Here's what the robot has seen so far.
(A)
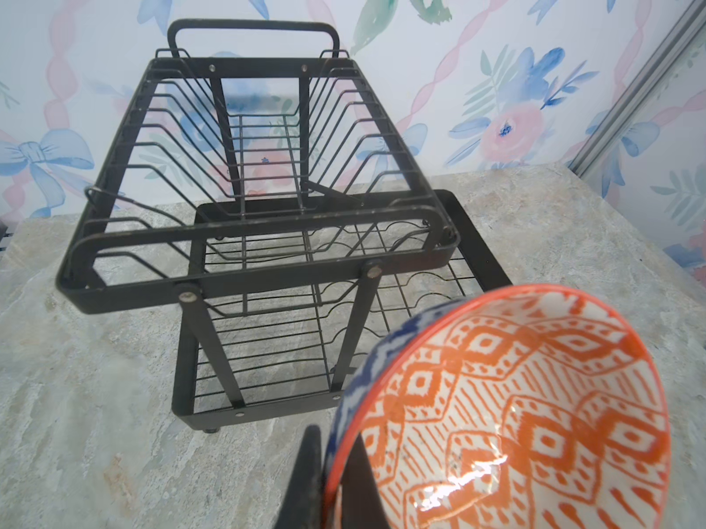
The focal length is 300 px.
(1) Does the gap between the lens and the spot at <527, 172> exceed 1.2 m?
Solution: no
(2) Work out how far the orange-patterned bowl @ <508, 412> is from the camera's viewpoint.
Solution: around 0.136 m
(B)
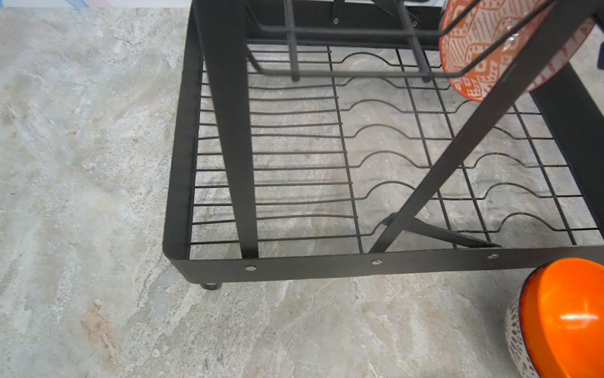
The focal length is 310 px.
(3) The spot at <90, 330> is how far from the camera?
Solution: around 0.241 m
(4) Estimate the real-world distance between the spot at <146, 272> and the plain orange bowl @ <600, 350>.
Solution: around 0.384 m
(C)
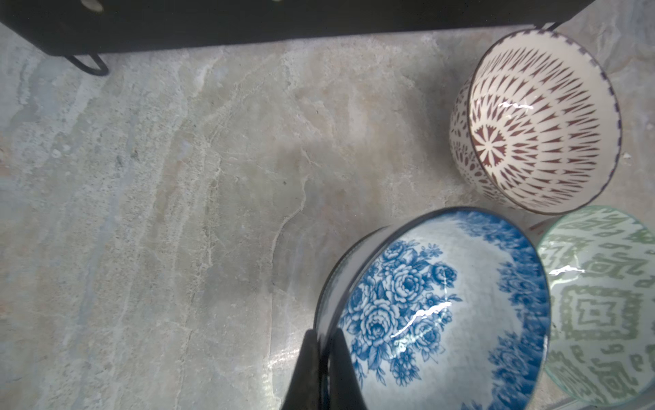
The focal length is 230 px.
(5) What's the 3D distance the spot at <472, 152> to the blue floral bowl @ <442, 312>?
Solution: around 0.094 m
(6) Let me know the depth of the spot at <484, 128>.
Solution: around 0.193 m
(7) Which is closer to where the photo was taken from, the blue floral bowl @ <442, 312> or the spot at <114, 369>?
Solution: the blue floral bowl @ <442, 312>
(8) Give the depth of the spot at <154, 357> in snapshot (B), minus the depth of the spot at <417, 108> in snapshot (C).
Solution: 0.034 m
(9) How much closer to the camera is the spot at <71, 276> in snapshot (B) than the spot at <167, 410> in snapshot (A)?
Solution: 0.055 m
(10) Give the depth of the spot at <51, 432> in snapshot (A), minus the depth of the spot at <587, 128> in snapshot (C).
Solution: 0.119 m
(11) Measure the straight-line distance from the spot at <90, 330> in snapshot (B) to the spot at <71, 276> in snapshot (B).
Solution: around 0.050 m
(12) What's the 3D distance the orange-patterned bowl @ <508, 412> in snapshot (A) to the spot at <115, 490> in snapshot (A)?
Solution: around 0.360 m
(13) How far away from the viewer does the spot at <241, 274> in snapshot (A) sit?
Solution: around 0.144 m
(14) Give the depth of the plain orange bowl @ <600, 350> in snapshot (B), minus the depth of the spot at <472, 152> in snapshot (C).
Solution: 0.089 m
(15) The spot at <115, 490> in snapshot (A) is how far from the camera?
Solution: around 0.268 m
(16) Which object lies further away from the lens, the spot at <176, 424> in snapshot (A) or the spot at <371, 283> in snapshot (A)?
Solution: the spot at <176, 424> in snapshot (A)
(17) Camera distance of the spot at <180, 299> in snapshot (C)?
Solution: around 0.169 m
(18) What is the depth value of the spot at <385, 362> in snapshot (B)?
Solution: around 0.246 m
